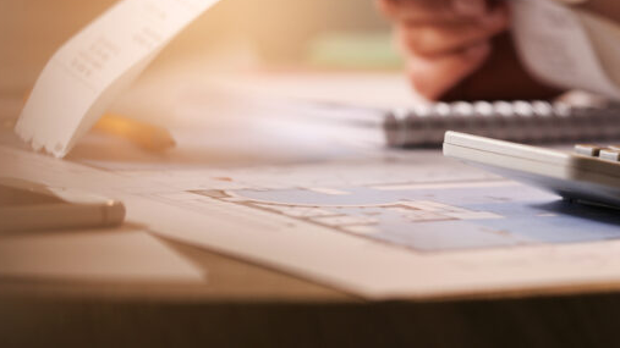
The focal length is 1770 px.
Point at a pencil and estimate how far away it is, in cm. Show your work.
Pixel: (136, 132)
Opposite edges: (98, 120), (175, 144)
Size in the image = sqrt((175 - 98)^2 + (144 - 120)^2) = 81 px
Actual size ≈ 3.5 cm
Distance = focal length * actual size / size in the image = 1770 * 3.5 / 81 = 76.5 cm
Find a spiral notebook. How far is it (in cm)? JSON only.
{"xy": [429, 120], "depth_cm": 81.4}
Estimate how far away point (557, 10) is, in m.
0.867
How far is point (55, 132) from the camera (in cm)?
72.6
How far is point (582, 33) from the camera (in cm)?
85.2
